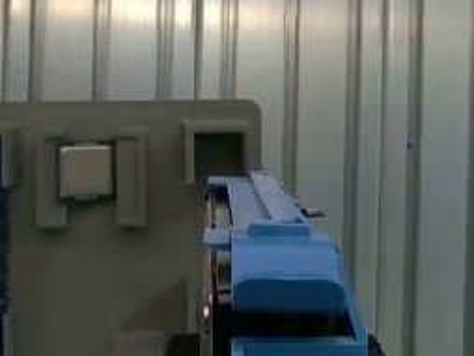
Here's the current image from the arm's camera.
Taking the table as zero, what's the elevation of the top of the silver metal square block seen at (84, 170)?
2.0 cm
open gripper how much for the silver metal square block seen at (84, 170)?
3.2 cm
